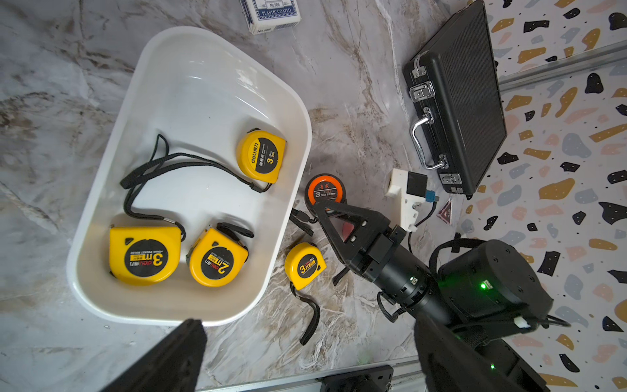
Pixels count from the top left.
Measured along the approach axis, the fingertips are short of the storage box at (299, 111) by 20 centimetres.
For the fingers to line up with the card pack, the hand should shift 4 centimetres to the left.
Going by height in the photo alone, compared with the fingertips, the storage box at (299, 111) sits higher.
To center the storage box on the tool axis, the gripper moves 1 centimetre to the left and 6 centimetres up.
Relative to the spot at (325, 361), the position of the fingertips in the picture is higher.
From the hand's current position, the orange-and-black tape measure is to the right.
